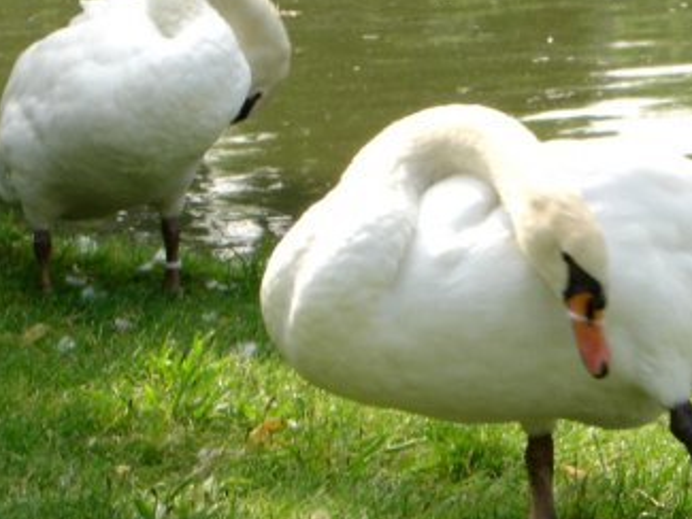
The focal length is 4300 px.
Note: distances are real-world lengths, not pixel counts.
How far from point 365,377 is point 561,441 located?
262 cm

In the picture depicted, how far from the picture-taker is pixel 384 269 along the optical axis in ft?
31.5

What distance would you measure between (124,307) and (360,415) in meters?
3.07

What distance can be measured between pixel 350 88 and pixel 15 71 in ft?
27.9

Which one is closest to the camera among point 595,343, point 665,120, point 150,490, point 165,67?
point 595,343

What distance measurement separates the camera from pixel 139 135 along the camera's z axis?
15.1 meters

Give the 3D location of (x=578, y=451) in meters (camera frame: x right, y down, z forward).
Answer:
(0.65, 0.54, 12.10)

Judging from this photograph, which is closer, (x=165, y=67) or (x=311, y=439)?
(x=311, y=439)

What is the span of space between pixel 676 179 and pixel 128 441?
7.85ft

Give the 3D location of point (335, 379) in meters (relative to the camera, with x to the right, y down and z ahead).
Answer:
(-0.02, 0.28, 9.95)

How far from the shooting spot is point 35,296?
15.7 meters

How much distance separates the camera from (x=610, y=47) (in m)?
26.5

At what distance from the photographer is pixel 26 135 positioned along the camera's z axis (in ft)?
51.6

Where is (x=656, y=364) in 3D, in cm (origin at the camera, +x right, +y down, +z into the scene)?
(72, 24, 992)

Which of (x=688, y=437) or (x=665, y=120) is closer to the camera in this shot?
(x=688, y=437)

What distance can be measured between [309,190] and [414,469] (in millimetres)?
9018

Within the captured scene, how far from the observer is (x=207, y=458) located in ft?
38.7

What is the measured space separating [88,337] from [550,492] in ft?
13.2

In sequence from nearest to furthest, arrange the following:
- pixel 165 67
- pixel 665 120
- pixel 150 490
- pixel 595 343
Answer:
pixel 595 343 < pixel 150 490 < pixel 165 67 < pixel 665 120

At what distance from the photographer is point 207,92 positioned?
1518 centimetres

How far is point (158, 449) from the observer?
12081 mm

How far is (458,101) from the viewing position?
76.9 ft

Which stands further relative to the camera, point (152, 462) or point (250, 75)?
point (250, 75)
